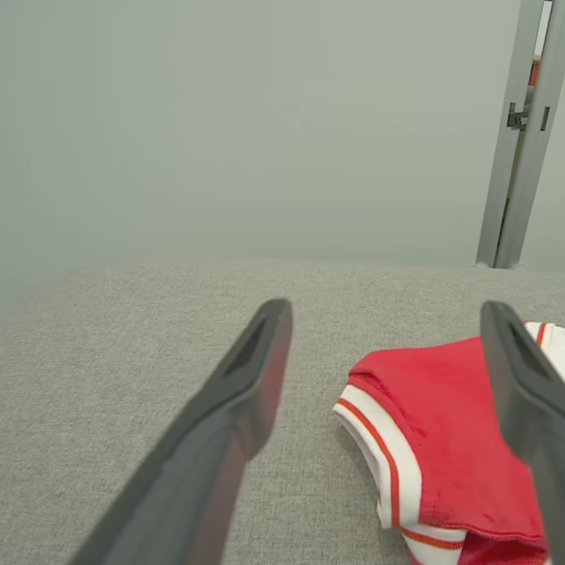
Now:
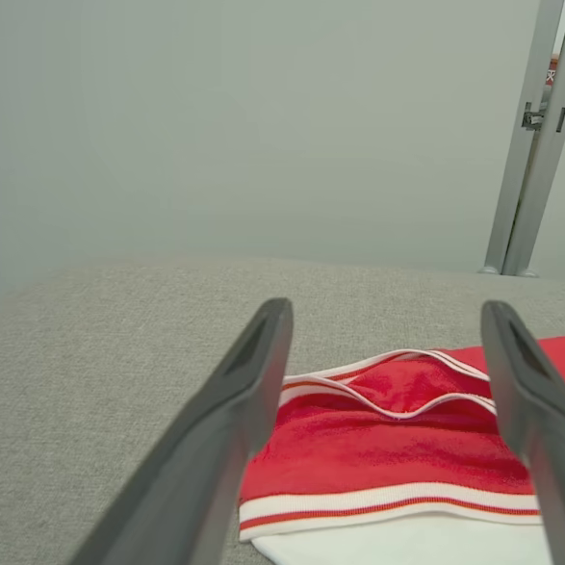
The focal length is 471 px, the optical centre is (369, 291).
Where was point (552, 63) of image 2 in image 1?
[534, 64]
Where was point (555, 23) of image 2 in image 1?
[536, 26]
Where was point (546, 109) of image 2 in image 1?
[529, 109]
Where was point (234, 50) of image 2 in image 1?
[227, 59]
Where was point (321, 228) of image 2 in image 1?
[316, 229]
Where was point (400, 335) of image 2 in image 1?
[390, 322]
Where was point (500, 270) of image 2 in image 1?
[492, 265]
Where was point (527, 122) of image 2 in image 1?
[513, 122]
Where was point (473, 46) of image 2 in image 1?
[457, 50]
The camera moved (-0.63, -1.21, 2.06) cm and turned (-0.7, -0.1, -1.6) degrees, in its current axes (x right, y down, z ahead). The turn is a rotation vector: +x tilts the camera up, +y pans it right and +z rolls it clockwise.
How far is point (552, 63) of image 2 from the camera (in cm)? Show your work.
Same point in image 1: (534, 64)
Lens distortion: small
Without the rotation = (534, 64) rotated by (0.7, 0.1, 1.6) degrees = (542, 61)
Parallax in x = 542 - 552 = -10 px
Pixels from centre = 542 - 369 = 173 px
Depth = (focal length * move right - pixels from centre * move ahead) / parallax = (471 * (-0.63) - 173 * 2.06) / (-10) = (-296.73 - 356.38) / (-10) = -653.11 / (-10) = 65.3 cm
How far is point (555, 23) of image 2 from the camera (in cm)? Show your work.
Same point in image 1: (536, 26)
Lens distortion: small
Without the rotation = (536, 26) rotated by (0.7, 0.1, 1.6) degrees = (546, 23)
Parallax in x = 546 - 555 = -9 px, too small to triangulate
Depth by eye ~ 61.8 cm
